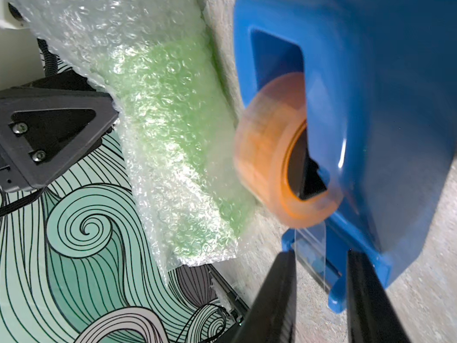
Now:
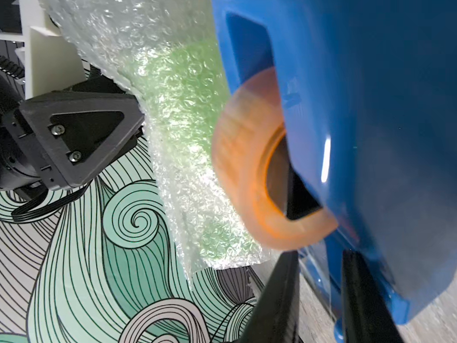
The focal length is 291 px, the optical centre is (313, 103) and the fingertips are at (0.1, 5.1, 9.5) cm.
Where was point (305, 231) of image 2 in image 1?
[314, 210]
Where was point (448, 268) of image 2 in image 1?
[419, 239]
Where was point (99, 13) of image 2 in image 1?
[73, 9]
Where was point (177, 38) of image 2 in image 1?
[156, 37]
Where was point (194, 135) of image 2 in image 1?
[171, 133]
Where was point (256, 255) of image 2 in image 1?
[232, 249]
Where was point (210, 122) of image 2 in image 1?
[187, 120]
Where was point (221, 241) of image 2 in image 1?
[197, 238]
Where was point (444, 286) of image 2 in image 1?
[415, 257]
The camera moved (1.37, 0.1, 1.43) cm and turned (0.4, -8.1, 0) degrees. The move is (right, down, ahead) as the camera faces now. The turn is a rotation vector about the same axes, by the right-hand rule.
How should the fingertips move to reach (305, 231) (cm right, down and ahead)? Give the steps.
Same point in image 1: (314, 210)
Lens distortion: small
Corrected for the turn = (314, 210) rotated by (-0.4, 8.1, 0) degrees = (355, 213)
Shift in x = 355 - 305 = 50 px
Pixels from centre = 355 - 313 = 42 px
Depth = (focal length * move right - pixels from centre * move ahead) / shift = (291 * 1.37 - 42 * 1.43) / 50 = (398.67 - 60.06) / 50 = 338.61 / 50 = 6.8 cm
Right of the camera: about -0.2 cm
Down from the camera: about 2.8 cm
From the fingertips = (right, down, depth) - fingertips = (-0.2, 2.8, 6.8) - (0.1, 5.1, 9.5) = (-0.3, -2.3, -2.7) cm
Between the fingers? no
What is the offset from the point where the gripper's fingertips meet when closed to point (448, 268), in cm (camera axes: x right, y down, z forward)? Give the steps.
Same point in image 1: (419, 239)
Lens distortion: small
Corrected for the turn = (419, 239) rotated by (-0.4, 8.1, 0) degrees = (469, 250)
Shift in x = 469 - 448 = 21 px
Pixels from centre = 469 - 313 = 156 px
Depth = (focal length * move right - pixels from centre * move ahead) / shift = (291 * 1.37 - 156 * 1.43) / 21 = (398.67 - 223.08) / 21 = 175.59 / 21 = 8.4 cm
Right of the camera: about 3.9 cm
Down from the camera: about 4.4 cm
From the fingertips = (right, down, depth) - fingertips = (3.9, 4.4, 8.4) - (0.1, 5.1, 9.5) = (3.8, -0.7, -1.1) cm
Between the fingers? maybe
